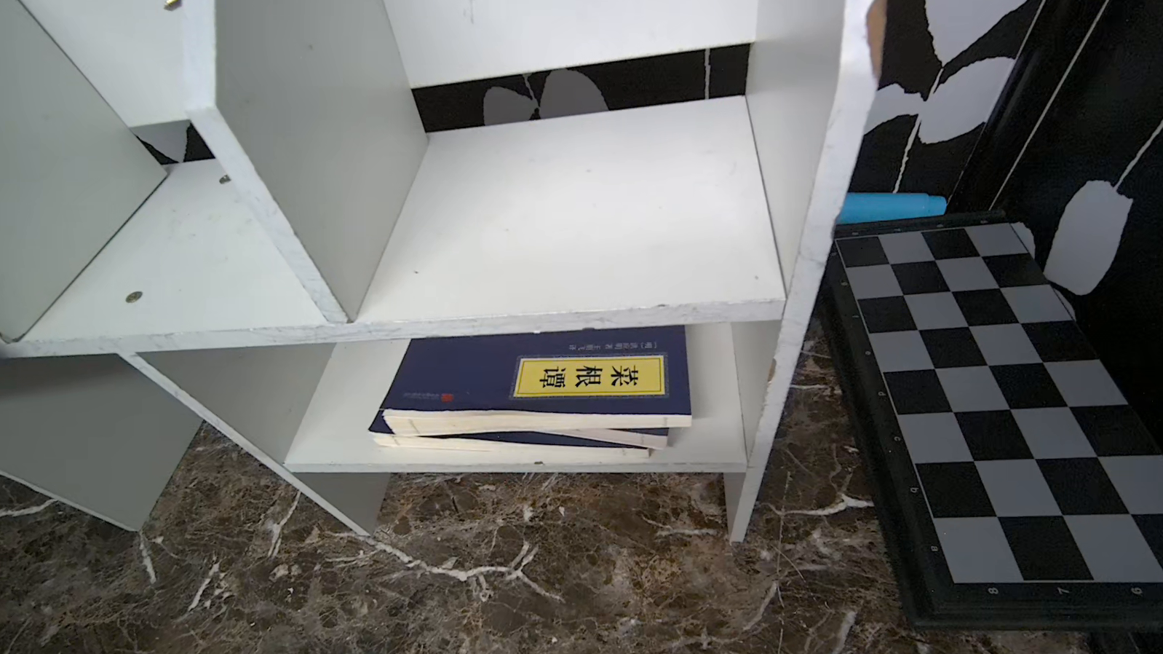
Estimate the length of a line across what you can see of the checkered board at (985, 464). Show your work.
Actual size ≈ 20.7 cm
Opposite edges: (885, 531), (1112, 381)
Size in pixels = √((1112 - 885)² + (531 - 381)²) = 272 px
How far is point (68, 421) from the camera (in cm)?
43.2
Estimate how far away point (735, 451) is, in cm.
29.9
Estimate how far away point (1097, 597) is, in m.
0.30
